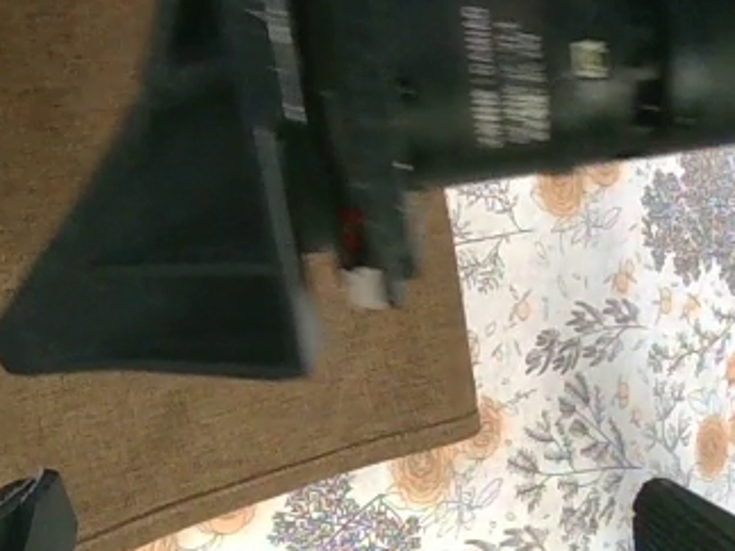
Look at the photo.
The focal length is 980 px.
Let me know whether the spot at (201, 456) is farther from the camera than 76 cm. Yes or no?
No.
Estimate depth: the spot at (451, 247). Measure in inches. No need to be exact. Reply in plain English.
The range from the camera to the spot at (451, 247) is 18 in.
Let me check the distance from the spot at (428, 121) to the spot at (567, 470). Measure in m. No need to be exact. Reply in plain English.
The spot at (567, 470) lies at a distance from the spot at (428, 121) of about 0.34 m.
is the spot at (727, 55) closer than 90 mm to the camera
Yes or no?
No.
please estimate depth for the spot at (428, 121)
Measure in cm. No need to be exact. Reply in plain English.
From the viewpoint of this photo, the spot at (428, 121) is 21 cm away.
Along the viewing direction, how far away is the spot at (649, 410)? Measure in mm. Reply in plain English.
In camera coordinates, the spot at (649, 410) has a depth of 562 mm.
